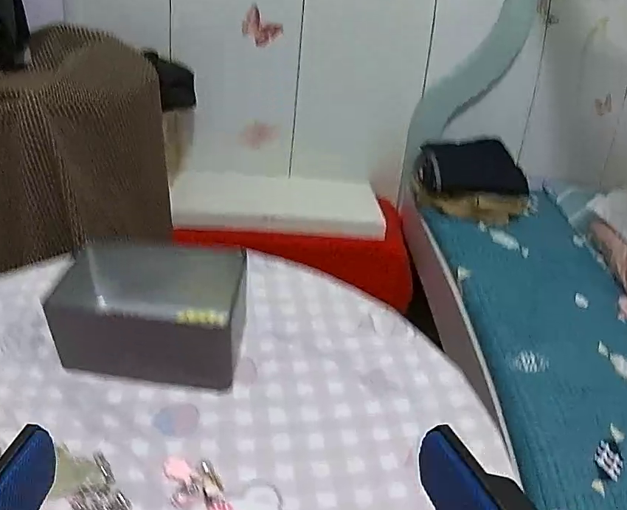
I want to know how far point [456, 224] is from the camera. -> 1.23 meters
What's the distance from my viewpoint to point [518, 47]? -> 1.26 meters
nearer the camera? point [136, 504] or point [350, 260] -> Point [136, 504]
